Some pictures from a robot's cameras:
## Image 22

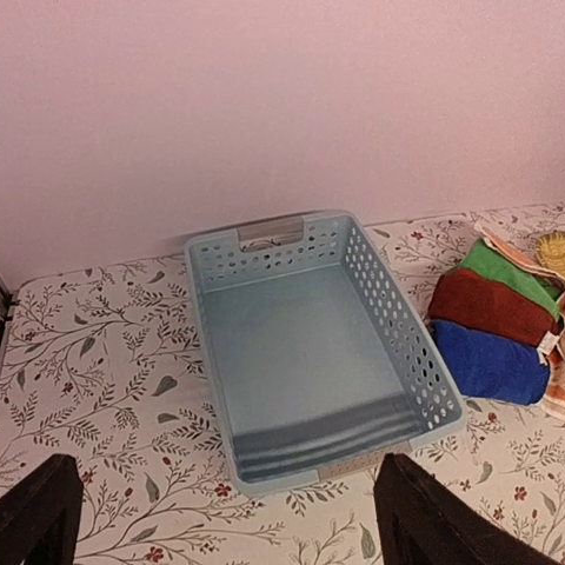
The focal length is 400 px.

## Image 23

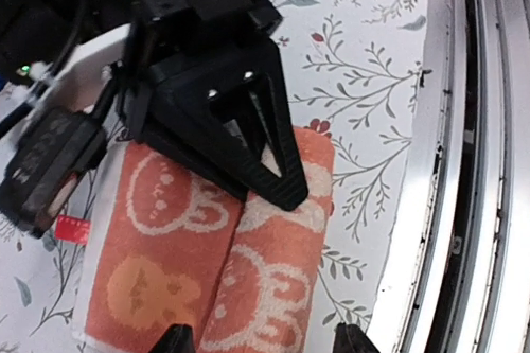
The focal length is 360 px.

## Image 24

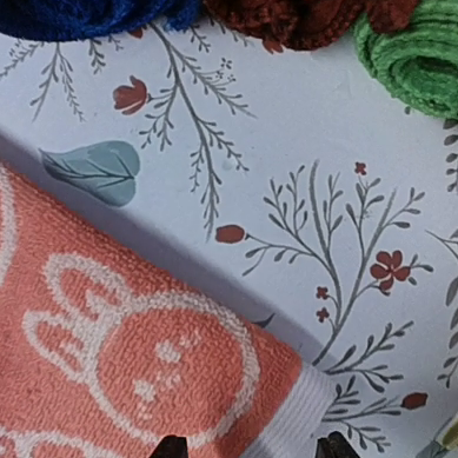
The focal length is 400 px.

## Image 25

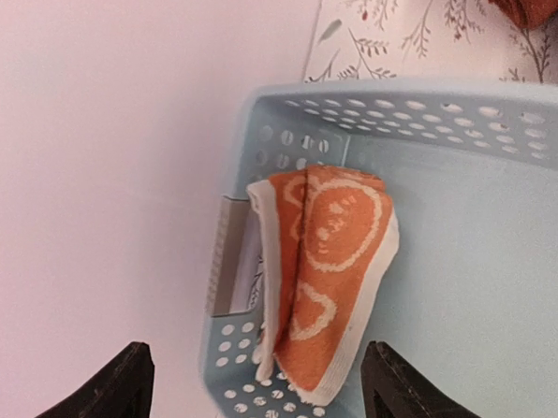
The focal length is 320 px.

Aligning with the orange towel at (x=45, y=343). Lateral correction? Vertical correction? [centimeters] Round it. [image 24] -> 6 cm left and 1 cm up, roughly.
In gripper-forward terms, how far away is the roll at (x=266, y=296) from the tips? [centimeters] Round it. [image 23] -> 4 cm in the pointing direction.
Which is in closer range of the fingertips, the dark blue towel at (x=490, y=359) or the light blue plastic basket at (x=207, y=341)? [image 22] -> That's the light blue plastic basket.
